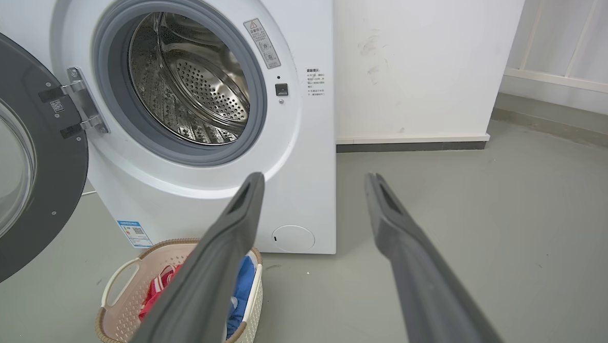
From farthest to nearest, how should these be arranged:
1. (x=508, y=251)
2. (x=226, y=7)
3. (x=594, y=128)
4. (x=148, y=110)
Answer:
(x=594, y=128) → (x=508, y=251) → (x=148, y=110) → (x=226, y=7)

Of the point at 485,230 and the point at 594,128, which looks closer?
the point at 485,230

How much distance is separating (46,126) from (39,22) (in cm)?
18.4

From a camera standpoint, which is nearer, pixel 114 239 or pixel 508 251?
pixel 508 251

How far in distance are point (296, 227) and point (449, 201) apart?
0.579 m

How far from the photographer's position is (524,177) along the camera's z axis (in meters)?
0.943

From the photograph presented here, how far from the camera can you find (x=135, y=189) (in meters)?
0.634

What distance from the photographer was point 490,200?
867mm

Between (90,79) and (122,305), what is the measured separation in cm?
47.0

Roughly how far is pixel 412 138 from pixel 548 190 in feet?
1.700

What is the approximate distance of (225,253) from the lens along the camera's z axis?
0.251ft

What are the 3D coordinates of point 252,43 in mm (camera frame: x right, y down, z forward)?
(-90, -220, 431)

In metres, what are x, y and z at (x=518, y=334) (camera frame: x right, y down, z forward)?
(0.470, 0.358, 0.528)

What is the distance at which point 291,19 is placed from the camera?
0.388 metres

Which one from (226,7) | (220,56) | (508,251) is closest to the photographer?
(226,7)

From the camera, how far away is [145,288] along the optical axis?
1.974 ft

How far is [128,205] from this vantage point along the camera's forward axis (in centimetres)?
67.2

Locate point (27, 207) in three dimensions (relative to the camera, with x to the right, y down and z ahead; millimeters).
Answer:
(-507, 66, 453)

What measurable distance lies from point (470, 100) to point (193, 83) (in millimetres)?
1080

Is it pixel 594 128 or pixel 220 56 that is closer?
pixel 220 56

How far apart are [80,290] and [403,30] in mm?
1317

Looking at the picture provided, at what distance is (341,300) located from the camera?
0.634 metres

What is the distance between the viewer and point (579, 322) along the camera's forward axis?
526 mm
